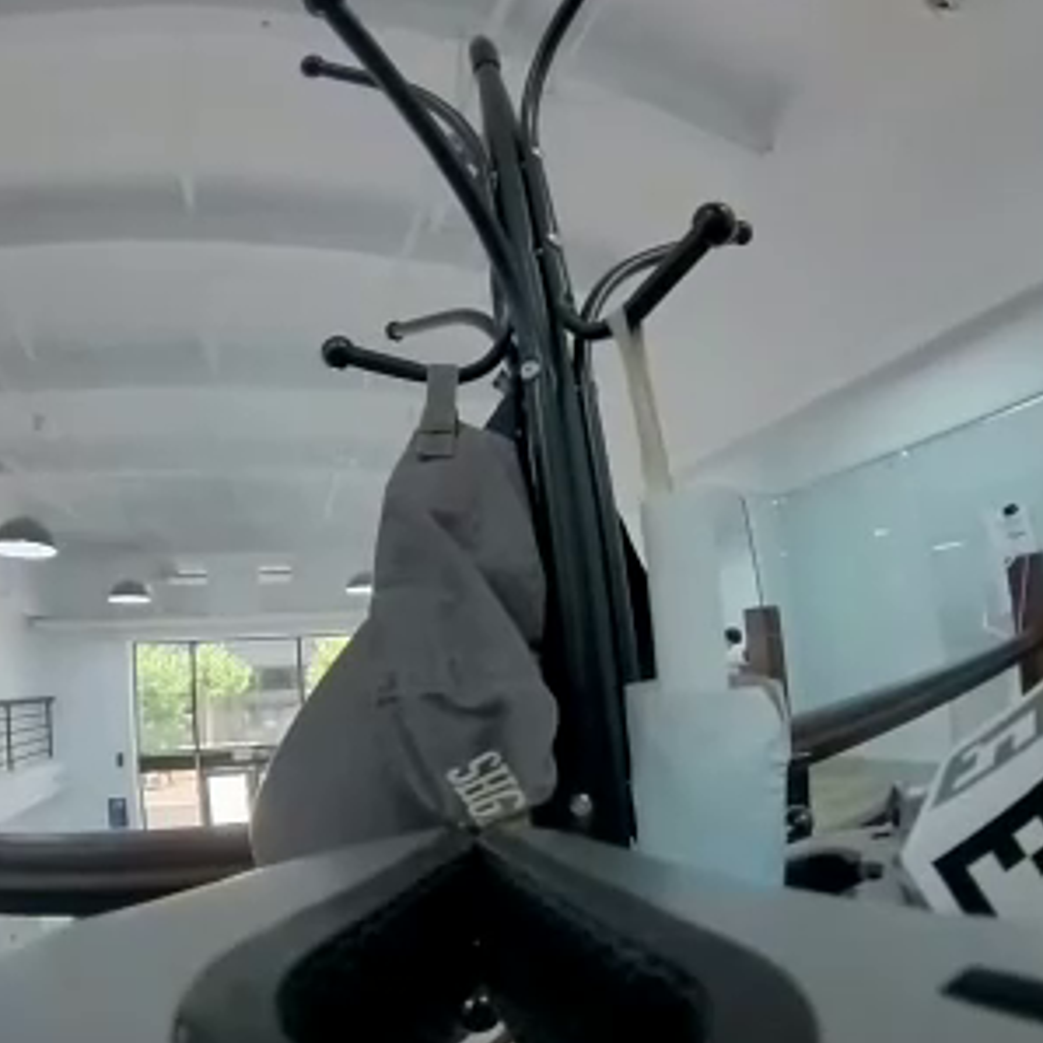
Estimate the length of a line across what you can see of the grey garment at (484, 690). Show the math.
Physical size ≈ 9.3 cm
Edges: (354, 637), (555, 720)
Size in the image = √((555 - 354)² + (720 - 637)²) = 217 px
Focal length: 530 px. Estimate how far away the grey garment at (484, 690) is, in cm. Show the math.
Depth = focal length × physical size / size in the image = 530 × 9.3 / 217 = 22.7 cm
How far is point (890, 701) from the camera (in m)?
0.785
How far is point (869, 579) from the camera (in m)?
3.632
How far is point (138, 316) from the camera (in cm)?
316.7
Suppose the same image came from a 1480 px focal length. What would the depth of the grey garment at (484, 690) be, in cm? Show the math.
Depth = focal length × physical size / size in the image = 1480 × 9.3 / 217 = 63.4 cm
